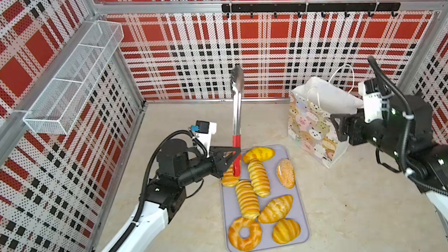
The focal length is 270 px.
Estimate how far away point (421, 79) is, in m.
1.09
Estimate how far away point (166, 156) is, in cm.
57.7
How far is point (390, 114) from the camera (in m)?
0.49
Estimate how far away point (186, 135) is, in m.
0.68
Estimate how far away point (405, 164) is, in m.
0.46
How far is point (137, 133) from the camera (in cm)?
113.7
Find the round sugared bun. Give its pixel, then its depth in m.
(285, 171), 0.941 m
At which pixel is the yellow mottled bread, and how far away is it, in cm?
(260, 153), 100.8 cm
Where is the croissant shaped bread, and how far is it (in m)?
(278, 208), 0.861 m
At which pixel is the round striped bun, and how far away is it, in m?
(285, 232), 0.818 m
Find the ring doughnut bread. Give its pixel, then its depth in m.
(254, 237), 0.824 m
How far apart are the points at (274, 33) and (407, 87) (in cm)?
62.8
